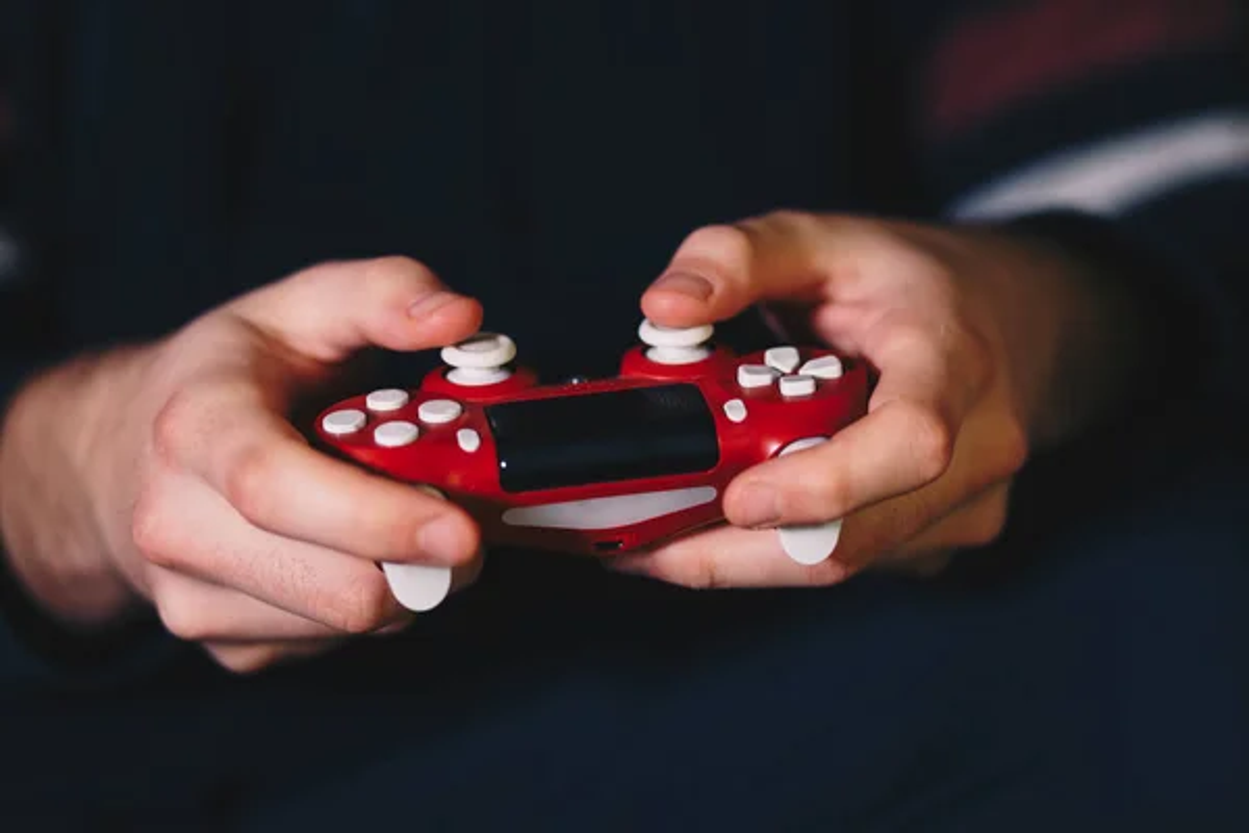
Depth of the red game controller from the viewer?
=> 591 mm
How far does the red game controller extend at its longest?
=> 153 mm
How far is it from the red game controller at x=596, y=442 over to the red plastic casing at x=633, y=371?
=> 57 mm
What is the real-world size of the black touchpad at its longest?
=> 63 mm
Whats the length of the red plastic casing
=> 153 mm
